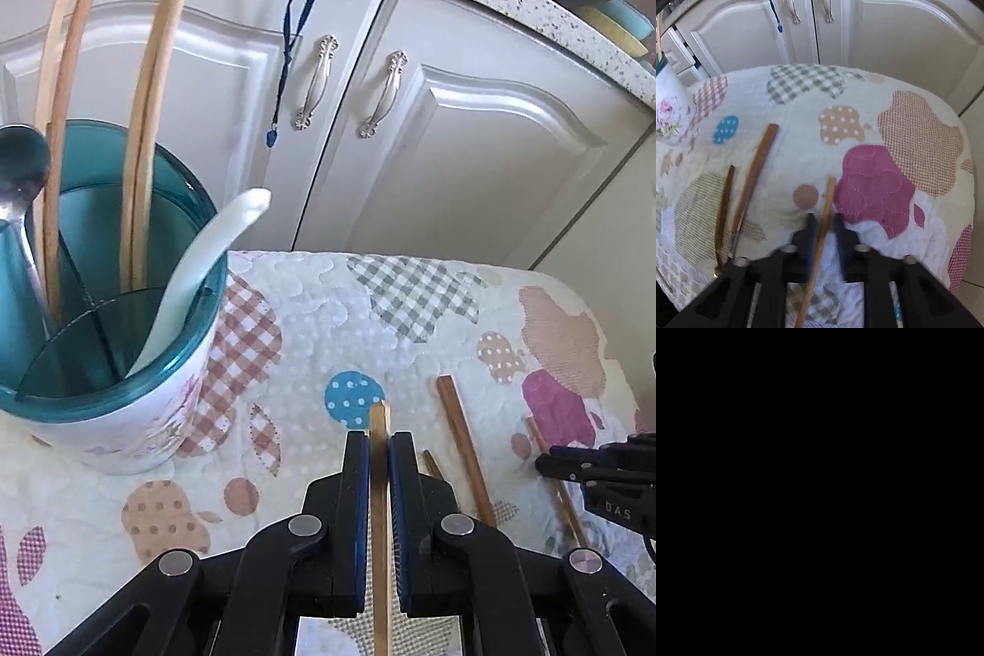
[request] Distance between the spot at pixel [82, 348] and the spot at pixel [258, 271] please
Use inches.
[reply] 6.8 in
[request] Distance between the spot at pixel [101, 428] and the spot at pixel [426, 242] please
Use inches.
[reply] 22.0 in
[request] Distance between the spot at pixel [184, 261] and the spot at pixel [388, 75] please
Use inches.
[reply] 13.3 in
[request] depth of the spot at pixel [184, 261]
Use inches.
[reply] 5.5 in
[request] Can you tell me whether the spot at pixel [101, 428] or the spot at pixel [426, 242] is closer to the camera?
[reply] the spot at pixel [101, 428]
[request] is the spot at pixel [258, 271] closer than 6 in to the camera
Yes or no?
[reply] no
